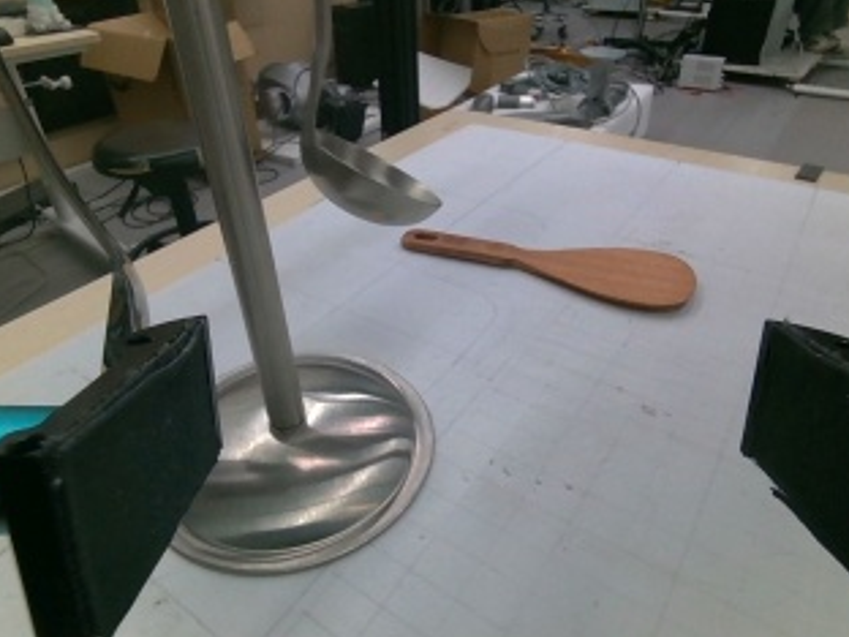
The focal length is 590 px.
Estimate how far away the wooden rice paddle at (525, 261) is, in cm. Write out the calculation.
Physical span: about 21.7 cm
Edge pixels: (405, 245), (696, 286)
Span in pixels = sqrt((696 - 405)^2 + (286 - 245)^2) = 294 px
Distance = focal length * physical span / span in pixels = 590 * 21.7 / 294 = 43.5 cm
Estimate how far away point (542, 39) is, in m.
3.98
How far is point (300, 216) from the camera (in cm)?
53.5
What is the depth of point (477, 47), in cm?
267.2
